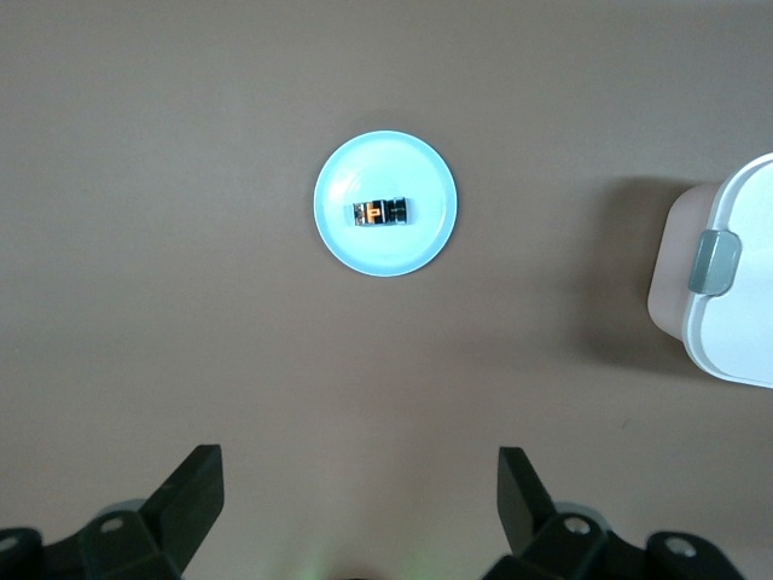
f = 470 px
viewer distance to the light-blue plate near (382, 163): 60.7 cm
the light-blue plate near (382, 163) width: 18.4 cm
